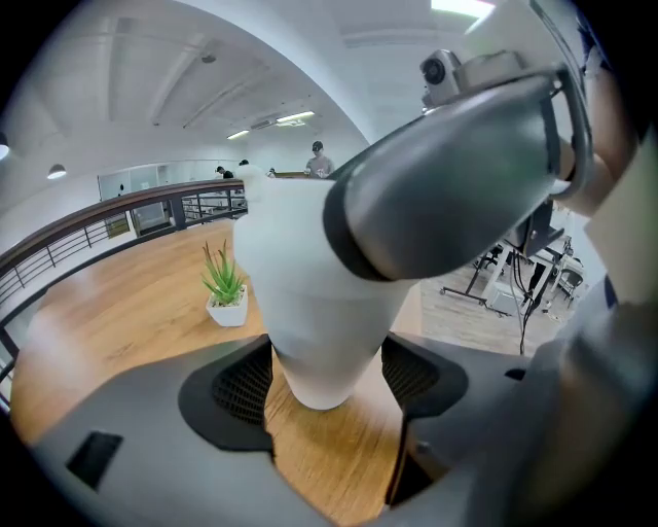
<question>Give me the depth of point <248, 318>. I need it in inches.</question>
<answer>8.7</answer>
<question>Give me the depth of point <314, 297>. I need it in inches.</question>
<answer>1.7</answer>
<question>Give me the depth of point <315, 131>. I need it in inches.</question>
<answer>153.4</answer>
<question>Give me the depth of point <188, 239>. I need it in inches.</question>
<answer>19.5</answer>
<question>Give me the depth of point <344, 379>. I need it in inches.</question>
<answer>3.1</answer>
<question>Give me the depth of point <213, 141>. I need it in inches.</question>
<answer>144.2</answer>
